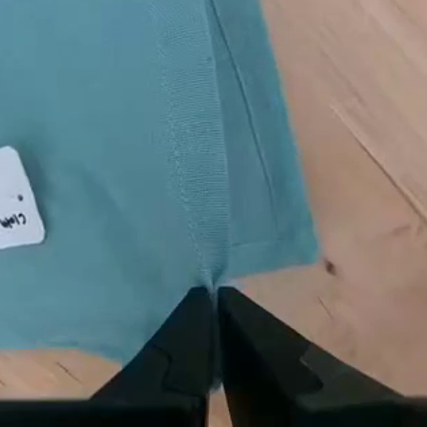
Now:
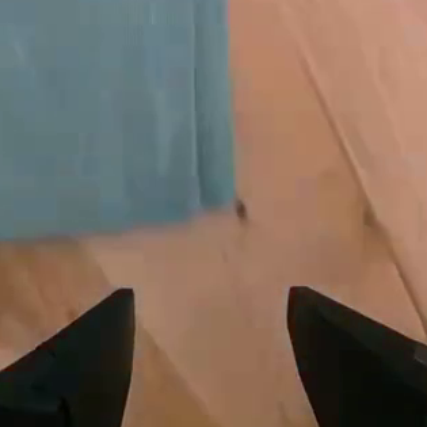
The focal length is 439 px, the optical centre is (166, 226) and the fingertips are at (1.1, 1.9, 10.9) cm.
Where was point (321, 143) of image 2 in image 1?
[390, 204]
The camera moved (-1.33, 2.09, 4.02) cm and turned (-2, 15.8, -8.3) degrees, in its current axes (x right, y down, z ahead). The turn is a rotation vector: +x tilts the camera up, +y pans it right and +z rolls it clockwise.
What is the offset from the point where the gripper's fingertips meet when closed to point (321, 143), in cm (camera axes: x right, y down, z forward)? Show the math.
In image 1: (390, 204)
Lens distortion: small
With the camera's turn undone = (390, 204) rotated by (2, -15.8, 8.3) degrees = (255, 213)
Disparity in y = 213 - 143 = 70 px
Pixels from centre = 213 - 226 = -13 px
Depth = (focal length × move down - pixels from centre × move ahead) / disparity = (439 × 2.09 - (-13) × 4.02) / 70 = (917.51 - (-52.26)) / 70 = 969.77 / 70 = 13.9 cm
Right of the camera = (x - centre x) × depth / focal length = (321 - 166) × 13.9 / 439 = 4.9 cm
Down from the camera = (y - centre y) × depth / focal length = (143 - 226) × 13.9 / 439 = -2.6 cm
Offset = (right, down, depth) - fingertips = (4.9, -2.6, 13.9) - (1.1, 1.9, 10.9) = (3.8, -4.5, 3.0) cm
If I closed now, would that point be between the fingertips? no
